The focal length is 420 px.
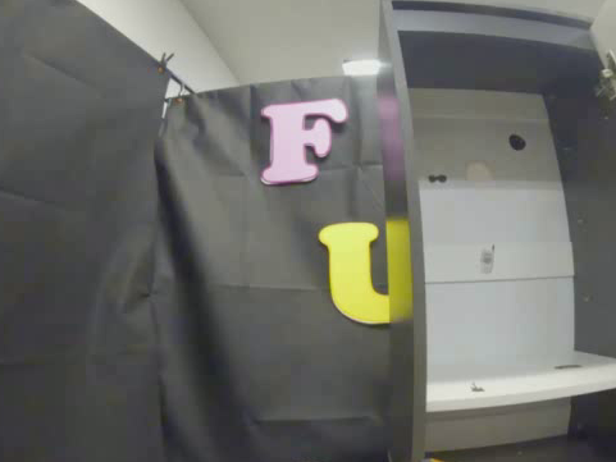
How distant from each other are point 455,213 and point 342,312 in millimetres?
448

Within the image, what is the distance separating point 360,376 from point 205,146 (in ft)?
3.093

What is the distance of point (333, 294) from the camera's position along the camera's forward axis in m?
1.060

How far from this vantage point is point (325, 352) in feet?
3.310

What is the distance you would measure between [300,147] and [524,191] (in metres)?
0.728

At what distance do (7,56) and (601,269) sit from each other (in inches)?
51.90

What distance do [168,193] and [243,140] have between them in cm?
31.8

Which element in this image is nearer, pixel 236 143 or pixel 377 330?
pixel 377 330

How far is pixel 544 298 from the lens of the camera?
697 mm

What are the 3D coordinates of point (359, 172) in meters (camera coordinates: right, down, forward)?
(0.153, -0.202, 1.211)

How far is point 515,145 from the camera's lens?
2.504 ft

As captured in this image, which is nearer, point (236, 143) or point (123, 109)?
point (123, 109)

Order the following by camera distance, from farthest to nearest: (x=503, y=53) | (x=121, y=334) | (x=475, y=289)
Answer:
(x=121, y=334) → (x=475, y=289) → (x=503, y=53)

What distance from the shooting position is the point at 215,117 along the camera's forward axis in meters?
1.342

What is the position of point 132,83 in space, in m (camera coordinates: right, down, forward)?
(-0.565, -0.550, 1.164)

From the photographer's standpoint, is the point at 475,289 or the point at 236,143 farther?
the point at 236,143

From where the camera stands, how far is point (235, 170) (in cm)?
126.4

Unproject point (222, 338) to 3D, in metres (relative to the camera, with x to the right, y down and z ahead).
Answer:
(-0.233, 0.328, 1.053)

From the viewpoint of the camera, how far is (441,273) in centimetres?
72.8

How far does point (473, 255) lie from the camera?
28.70 inches

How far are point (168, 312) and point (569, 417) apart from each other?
1.043 metres

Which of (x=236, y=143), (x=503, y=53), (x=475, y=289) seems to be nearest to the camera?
(x=503, y=53)

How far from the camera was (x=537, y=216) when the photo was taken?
731 millimetres
